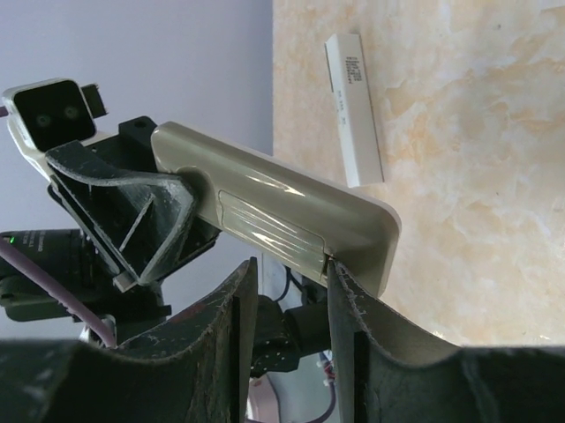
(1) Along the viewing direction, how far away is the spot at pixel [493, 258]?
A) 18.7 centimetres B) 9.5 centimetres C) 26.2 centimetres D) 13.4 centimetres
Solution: C
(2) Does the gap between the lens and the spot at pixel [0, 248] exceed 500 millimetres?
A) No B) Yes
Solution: A
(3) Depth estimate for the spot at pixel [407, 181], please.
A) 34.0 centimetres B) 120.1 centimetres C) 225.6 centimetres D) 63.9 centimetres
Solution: A
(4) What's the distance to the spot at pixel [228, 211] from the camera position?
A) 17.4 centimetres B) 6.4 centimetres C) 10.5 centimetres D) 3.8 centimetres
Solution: A
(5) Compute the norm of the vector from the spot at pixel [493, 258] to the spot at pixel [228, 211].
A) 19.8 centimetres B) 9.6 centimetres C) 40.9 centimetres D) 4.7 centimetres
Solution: A
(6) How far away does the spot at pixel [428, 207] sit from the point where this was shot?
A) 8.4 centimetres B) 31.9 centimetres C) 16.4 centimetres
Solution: B
